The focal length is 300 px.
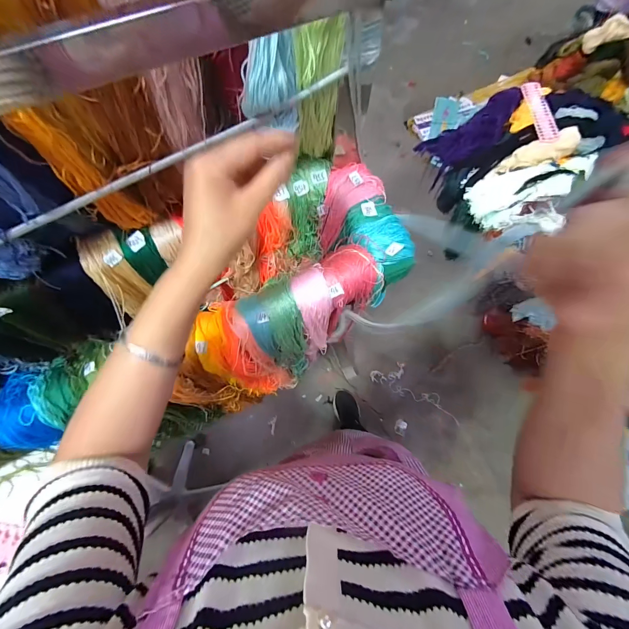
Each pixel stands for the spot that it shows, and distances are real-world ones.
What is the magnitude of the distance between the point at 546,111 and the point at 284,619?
1.316 meters

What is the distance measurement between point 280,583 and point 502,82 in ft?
5.138

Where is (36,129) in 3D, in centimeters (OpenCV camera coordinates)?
(-25.8, -17.1, 28.1)

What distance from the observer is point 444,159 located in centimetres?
101.2

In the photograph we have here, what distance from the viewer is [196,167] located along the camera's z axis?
246 mm

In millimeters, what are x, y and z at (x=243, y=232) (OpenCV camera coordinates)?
(-63, -72, 267)

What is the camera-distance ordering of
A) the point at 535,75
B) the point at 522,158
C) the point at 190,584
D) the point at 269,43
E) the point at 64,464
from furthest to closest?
the point at 535,75, the point at 522,158, the point at 269,43, the point at 64,464, the point at 190,584

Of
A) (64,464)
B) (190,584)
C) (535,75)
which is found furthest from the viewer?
(535,75)

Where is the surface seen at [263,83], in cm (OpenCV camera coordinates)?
(-5.3, -24.0, 31.5)

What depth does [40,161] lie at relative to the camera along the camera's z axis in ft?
1.033

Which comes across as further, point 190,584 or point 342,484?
point 342,484

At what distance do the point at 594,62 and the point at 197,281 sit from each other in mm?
1393

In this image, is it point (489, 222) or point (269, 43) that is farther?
point (489, 222)

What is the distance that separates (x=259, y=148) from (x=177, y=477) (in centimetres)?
129.8

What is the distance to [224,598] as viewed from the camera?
0.195 metres

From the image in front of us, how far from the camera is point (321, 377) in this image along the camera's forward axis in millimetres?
1349

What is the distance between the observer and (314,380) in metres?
1.352

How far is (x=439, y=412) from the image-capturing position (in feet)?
4.204

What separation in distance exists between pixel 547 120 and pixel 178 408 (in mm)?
1282

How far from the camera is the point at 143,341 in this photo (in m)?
0.274

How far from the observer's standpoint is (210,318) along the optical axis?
45.9cm

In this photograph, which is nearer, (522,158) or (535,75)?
(522,158)

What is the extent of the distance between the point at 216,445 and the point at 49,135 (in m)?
1.234
